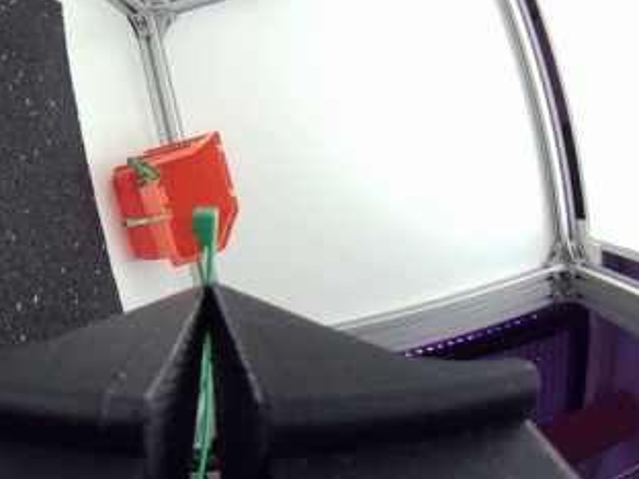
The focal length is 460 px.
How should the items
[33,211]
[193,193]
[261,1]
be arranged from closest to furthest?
[33,211] → [193,193] → [261,1]

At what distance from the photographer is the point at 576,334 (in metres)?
2.645

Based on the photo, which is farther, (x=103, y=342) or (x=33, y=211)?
(x=33, y=211)

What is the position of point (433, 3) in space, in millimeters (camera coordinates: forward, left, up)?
(833, -252, 456)

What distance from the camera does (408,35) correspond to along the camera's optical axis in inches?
33.17

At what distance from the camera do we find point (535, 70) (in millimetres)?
838

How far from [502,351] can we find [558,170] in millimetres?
2081

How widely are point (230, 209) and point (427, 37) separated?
511 mm

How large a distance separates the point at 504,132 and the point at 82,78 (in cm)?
78.0

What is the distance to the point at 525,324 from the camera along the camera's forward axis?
2.798 m

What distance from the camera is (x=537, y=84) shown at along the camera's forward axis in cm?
84.2

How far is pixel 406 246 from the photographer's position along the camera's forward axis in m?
0.914

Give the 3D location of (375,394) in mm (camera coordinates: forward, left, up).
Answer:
(44, -6, -15)

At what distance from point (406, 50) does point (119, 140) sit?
567 millimetres

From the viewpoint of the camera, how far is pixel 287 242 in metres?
0.905

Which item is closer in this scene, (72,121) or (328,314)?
(72,121)

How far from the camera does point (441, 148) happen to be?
0.883m

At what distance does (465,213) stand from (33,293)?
78.6cm

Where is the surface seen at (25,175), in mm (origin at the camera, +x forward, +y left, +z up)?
(348, 257, 52)

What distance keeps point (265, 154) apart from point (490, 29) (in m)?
0.536

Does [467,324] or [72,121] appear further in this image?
[467,324]

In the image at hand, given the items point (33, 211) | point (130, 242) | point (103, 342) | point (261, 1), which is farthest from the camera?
point (261, 1)

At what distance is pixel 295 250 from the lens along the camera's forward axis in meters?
0.909
